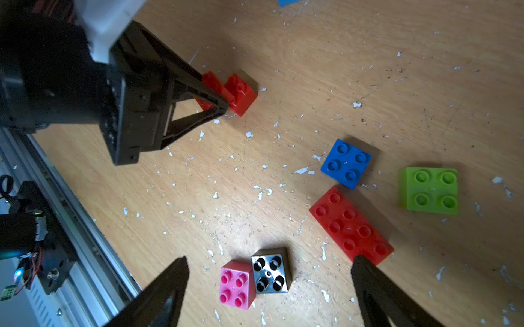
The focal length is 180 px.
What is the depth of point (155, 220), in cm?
24.5
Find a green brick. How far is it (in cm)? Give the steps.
Position in the image: (428, 186)
Endpoints: (428, 211), (429, 168)
Apparent size = √((429 - 428)² + (211 - 168)²) = 43 px
Real size ≈ 3.1 cm
Distance = focal length × real size / apparent size = 180 × 3.1 / 43 = 13.0 cm
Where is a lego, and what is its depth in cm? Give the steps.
Position in the image: (346, 225)
Endpoints: (336, 243), (365, 217)
Apparent size = √((365 - 336)² + (243 - 217)²) = 39 px
Real size ≈ 3.1 cm
Distance = focal length × real size / apparent size = 180 × 3.1 / 39 = 14.3 cm
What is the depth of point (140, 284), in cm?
24.0
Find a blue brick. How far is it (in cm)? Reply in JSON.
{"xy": [346, 162], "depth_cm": 15.9}
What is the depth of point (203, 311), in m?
0.21
